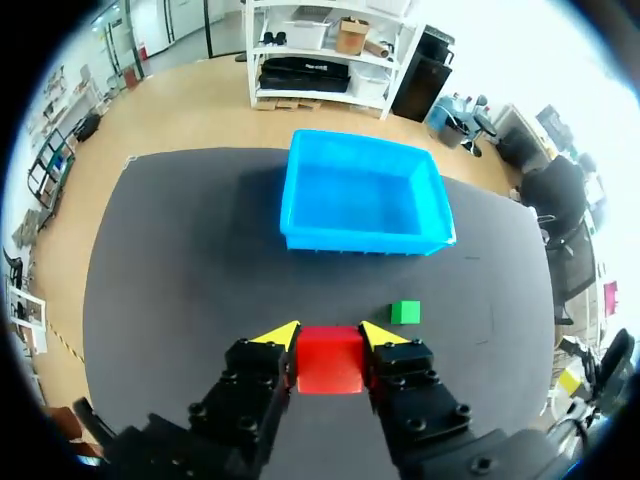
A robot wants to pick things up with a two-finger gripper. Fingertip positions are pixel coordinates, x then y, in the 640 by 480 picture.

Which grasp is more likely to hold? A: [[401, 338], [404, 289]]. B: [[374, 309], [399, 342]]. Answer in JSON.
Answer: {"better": "A", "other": "slips"}

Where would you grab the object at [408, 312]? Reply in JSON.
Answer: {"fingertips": [[390, 296], [413, 329]]}

